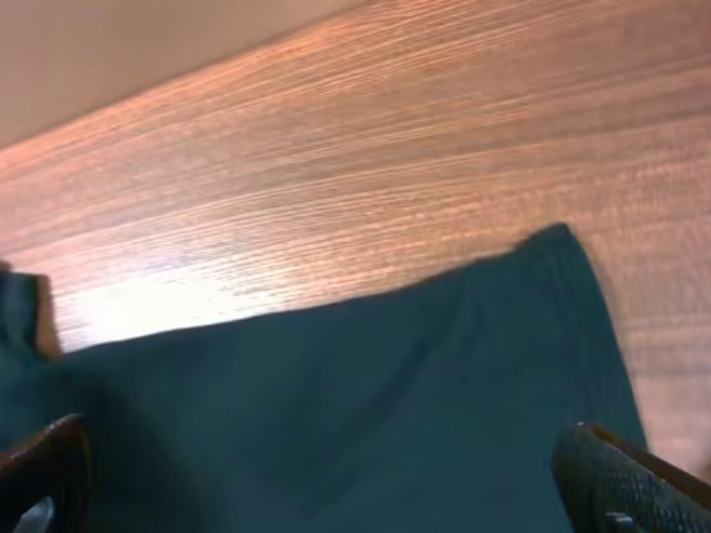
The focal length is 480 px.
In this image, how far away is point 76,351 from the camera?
328 millimetres

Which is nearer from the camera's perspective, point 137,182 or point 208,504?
point 208,504

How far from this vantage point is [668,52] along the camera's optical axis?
0.797 ft

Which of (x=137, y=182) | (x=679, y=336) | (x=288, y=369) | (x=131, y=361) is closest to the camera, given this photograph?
(x=679, y=336)

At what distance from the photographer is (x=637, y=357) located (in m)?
0.228

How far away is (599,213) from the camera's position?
242 mm

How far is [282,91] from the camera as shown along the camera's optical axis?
30.8 cm

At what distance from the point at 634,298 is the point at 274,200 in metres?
0.202

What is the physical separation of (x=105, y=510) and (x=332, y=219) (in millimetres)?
238

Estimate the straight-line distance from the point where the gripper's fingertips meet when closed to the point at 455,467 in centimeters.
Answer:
17.3

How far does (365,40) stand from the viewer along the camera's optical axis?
0.970 feet

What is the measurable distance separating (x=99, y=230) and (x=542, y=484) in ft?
1.054

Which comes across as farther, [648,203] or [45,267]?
[45,267]

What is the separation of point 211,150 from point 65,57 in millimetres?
106

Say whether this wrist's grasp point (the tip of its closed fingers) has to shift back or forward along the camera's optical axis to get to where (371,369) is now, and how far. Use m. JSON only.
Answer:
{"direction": "forward", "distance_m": 0.170}

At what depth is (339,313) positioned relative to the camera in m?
0.275

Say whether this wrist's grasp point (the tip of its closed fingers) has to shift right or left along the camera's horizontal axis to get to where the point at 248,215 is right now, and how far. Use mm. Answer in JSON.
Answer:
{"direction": "left", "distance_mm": 64}

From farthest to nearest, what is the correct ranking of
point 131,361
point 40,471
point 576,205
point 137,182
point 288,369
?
point 137,182 → point 131,361 → point 288,369 → point 576,205 → point 40,471

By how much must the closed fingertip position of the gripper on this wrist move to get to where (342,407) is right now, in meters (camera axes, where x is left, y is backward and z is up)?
(0.003, -0.172, -0.044)

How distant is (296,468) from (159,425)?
9.8 centimetres

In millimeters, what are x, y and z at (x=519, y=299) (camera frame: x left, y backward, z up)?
(-83, -247, -17)

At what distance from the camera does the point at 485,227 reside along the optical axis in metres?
0.258

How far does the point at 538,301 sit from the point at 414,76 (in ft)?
0.479

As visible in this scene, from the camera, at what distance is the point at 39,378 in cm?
33.1

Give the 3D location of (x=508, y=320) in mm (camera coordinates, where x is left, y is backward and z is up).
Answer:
(-77, -247, -27)

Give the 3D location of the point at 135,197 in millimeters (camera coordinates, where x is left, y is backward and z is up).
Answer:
(156, -332, 49)

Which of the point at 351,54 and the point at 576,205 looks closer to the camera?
the point at 576,205
